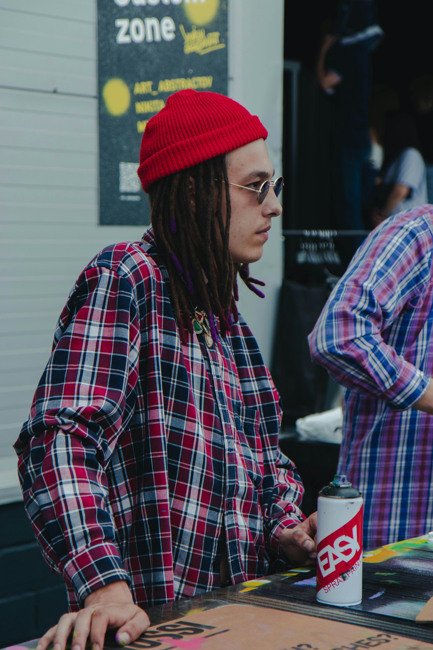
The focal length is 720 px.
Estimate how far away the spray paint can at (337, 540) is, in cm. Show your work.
Edge pixels: (340, 475), (338, 606)
Actual size ≈ 24.1 cm
Size in pixels = √((340 − 338)² + (606 − 475)²) = 131 px
Depth = focal length × actual size / size in pixels = 720 × 24.1 / 131 = 132.5 cm
